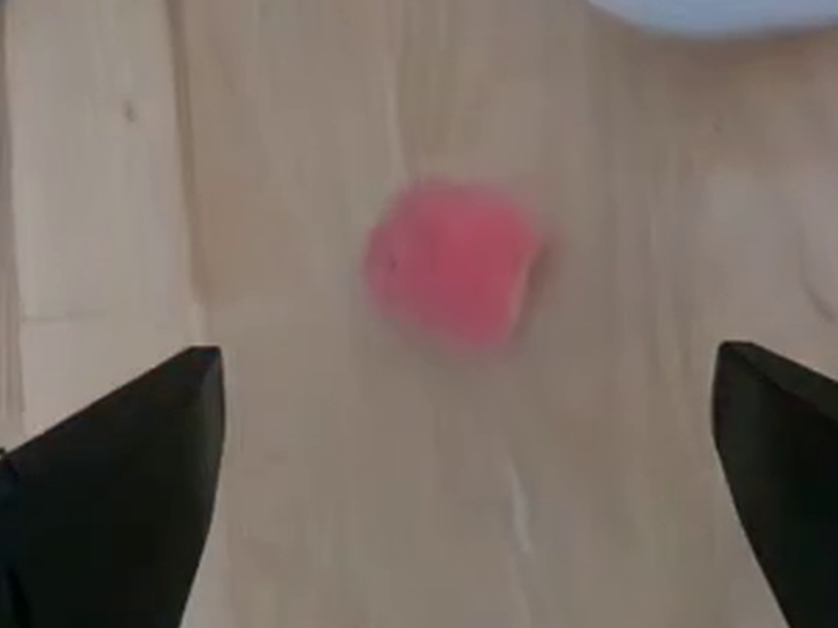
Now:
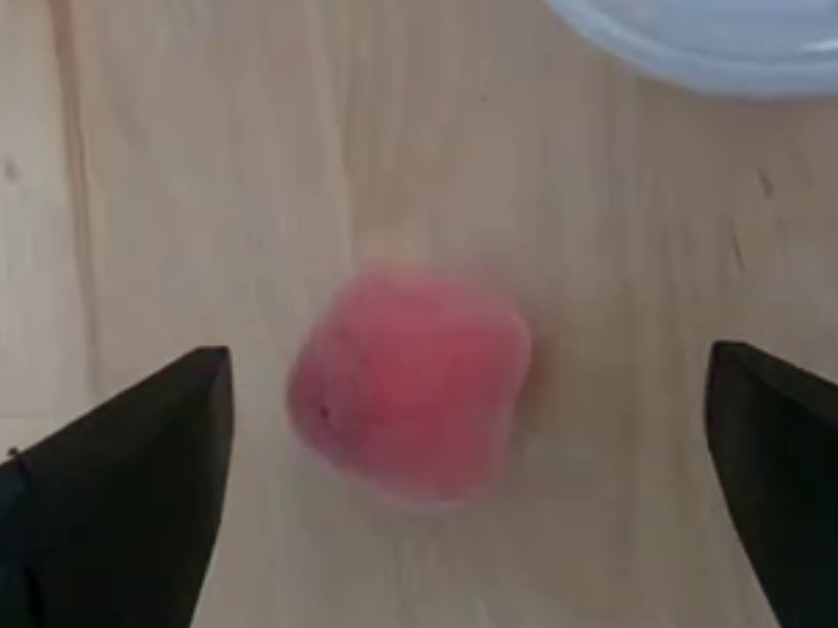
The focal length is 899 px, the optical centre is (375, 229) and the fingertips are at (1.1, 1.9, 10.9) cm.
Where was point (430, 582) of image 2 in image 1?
[463, 406]
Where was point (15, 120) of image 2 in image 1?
[133, 73]
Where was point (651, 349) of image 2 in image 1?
[629, 248]
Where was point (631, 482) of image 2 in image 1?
[614, 345]
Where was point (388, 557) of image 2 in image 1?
[431, 387]
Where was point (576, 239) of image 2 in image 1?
[575, 164]
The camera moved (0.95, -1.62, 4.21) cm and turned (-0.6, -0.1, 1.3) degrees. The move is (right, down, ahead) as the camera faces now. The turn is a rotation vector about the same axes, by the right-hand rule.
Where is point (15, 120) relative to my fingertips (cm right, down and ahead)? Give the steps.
Match in image 1: (133, 73)
Lens distortion: small
With the camera's turn undone = (133, 73) rotated by (0.6, 0.1, -1.3) degrees = (131, 69)
Parallax in x = 131 - 15 = 116 px
Pixels from centre = 131 - 375 = -244 px
Depth = (focal length * move right - pixels from centre * move ahead) / parallax = (899 * 0.95 - (-244) * 4.21) / 116 = (854.05 - (-1027.24)) / 116 = 1881.29 / 116 = 16.2 cm
Right of the camera = (x - centre x) * depth / focal length = (15 - 375) * 16.2 / 899 = -6.5 cm
Down from the camera = (y - centre y) * depth / focal length = (120 - 229) * 16.2 / 899 = -2.0 cm
Offset = (right, down, depth) - fingertips = (-6.5, -2.0, 16.2) - (1.1, 1.9, 10.9) = (-7.6, -3.9, 5.3) cm
If I closed now, would that point be between the fingertips? no
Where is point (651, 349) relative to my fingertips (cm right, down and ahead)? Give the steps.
Match in image 1: (629, 248)
Lens distortion: small
With the camera's turn undone = (629, 248) rotated by (0.6, 0.1, -1.3) degrees = (631, 233)
Parallax in y = 233 - 349 = -116 px
Pixels from centre = 233 - 229 = 4 px
Depth = (focal length * move down - pixels from centre * move ahead) / parallax = (899 * (-1.62) - 4 * 4.21) / (-116) = (-1456.38 - 16.84) / (-116) = -1473.22 / (-116) = 12.7 cm
Right of the camera = (x - centre x) * depth / focal length = (651 - 375) * 12.7 / 899 = 3.9 cm
Down from the camera = (y - centre y) * depth / focal length = (349 - 229) * 12.7 / 899 = 1.7 cm
Offset = (right, down, depth) - fingertips = (3.9, 1.7, 12.7) - (1.1, 1.9, 10.9) = (2.8, -0.2, 1.8) cm
If I closed now, would that point be between the fingertips? no
